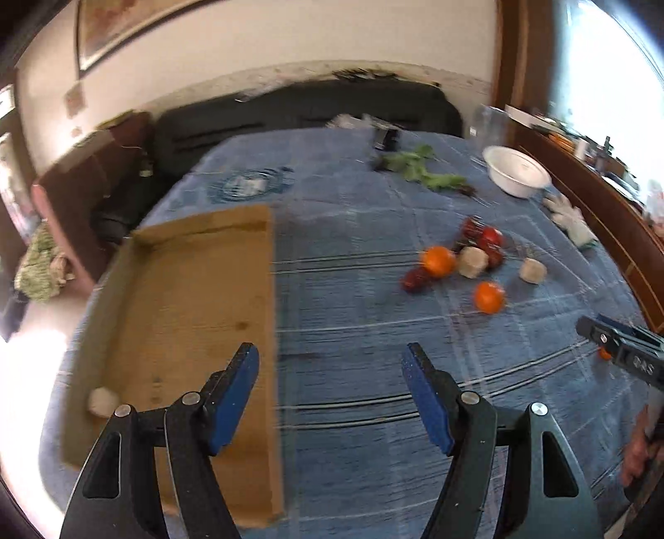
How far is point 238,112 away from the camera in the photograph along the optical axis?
1.10m

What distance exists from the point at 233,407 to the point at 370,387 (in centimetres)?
12.7

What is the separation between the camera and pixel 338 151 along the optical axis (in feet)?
1.63

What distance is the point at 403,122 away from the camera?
1120 mm

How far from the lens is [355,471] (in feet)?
0.45

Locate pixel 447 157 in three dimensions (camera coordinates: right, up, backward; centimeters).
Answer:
(26.2, 27.4, -48.6)

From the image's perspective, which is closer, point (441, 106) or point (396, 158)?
point (396, 158)

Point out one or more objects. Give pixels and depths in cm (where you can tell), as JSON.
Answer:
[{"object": "bowl", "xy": [519, 176]}, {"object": "sofa", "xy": [311, 112], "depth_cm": 110.3}, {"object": "glove", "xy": [571, 218]}, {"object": "cardboard tray", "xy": [199, 290], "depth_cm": 24.3}]

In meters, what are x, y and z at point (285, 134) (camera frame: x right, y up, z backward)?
(-0.119, 0.380, -0.589)

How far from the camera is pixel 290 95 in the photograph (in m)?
1.06

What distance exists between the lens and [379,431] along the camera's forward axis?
15.6cm

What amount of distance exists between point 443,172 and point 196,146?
53.70 inches

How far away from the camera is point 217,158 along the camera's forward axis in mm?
502

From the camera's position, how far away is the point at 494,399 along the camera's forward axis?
16.1 cm

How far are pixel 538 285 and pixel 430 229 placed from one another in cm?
16.3

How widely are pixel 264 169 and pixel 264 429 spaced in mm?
442

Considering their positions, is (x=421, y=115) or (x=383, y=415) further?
(x=421, y=115)

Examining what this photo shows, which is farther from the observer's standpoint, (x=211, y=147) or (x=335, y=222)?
(x=211, y=147)
